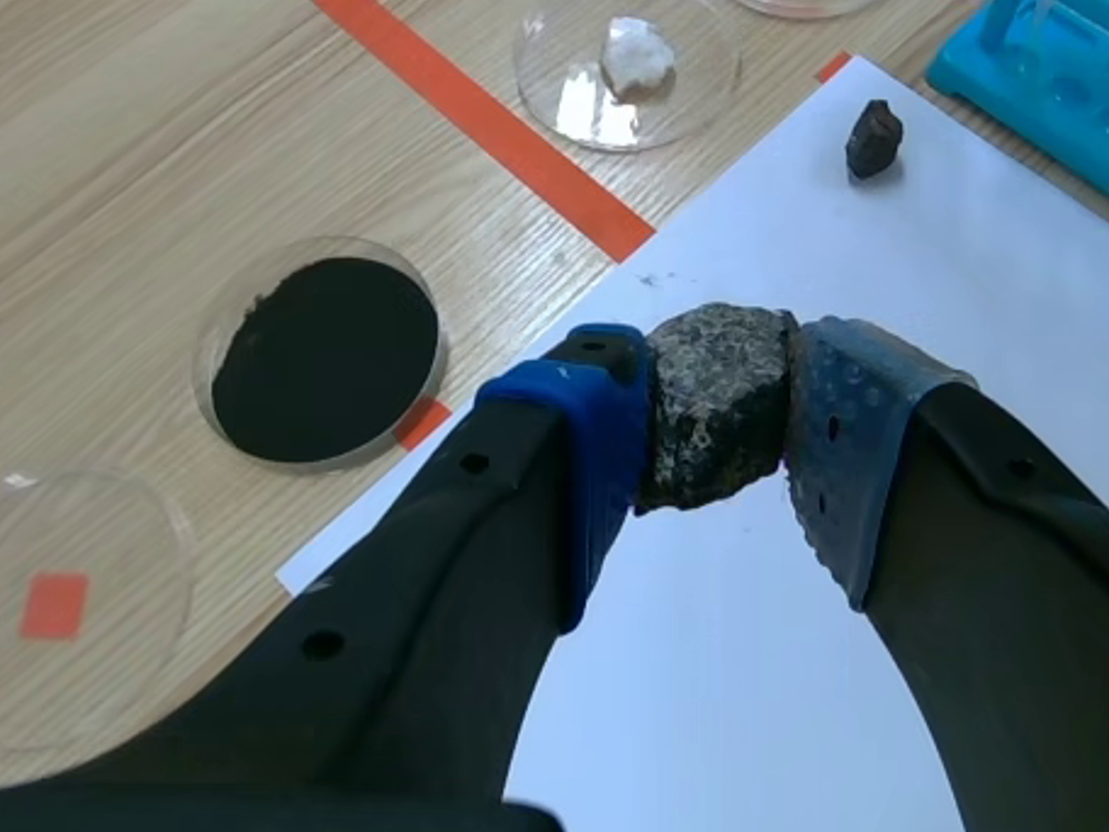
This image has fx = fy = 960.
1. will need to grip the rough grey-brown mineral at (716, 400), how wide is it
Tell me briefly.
Best guess: 0.8 in.
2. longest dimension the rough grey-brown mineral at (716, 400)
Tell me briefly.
I make the rough grey-brown mineral at (716, 400) about 1.2 in.
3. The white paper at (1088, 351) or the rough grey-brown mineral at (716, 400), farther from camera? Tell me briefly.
The more distant is the white paper.
